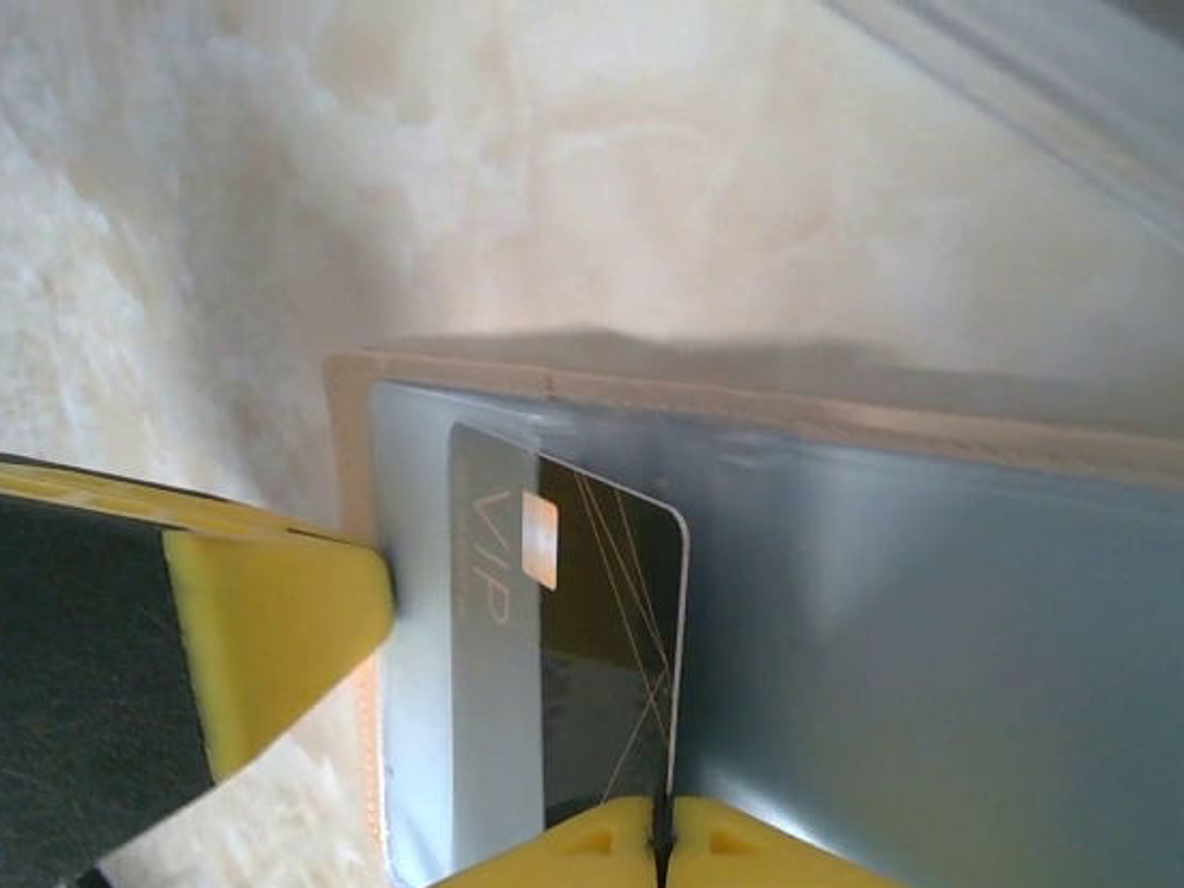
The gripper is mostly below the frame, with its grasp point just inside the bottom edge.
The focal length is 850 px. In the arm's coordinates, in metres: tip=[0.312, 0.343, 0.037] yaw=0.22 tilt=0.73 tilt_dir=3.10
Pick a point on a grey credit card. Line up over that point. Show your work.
Grey credit card: pixel (570, 564)
Where the gripper would land: (778, 761)
Offset right in the image ~ -0.032 m
Offset up in the image ~ 0.022 m
Image right, in the arm's axes = (cos(yaw), sin(yaw)) = (cos(0.22), sin(0.22)) = (0.976, 0.218)
Image up, in the arm's axes = (-sin(yaw), cos(yaw)) = (-0.218, 0.976)
Move = offset right * image right + offset up * image up = -0.032 * (0.976, 0.218) + 0.022 * (-0.218, 0.976) = (-0.036, 0.014) m
Goal = tip + move = (0.312, 0.343) + (-0.036, 0.014) = (0.276, 0.357) m
Distance to move = sqrt((-0.036)**2 + 0.014**2) = 0.039 m
Already lined up (within 0.02 m)? 0.039 >= 0.02, so no
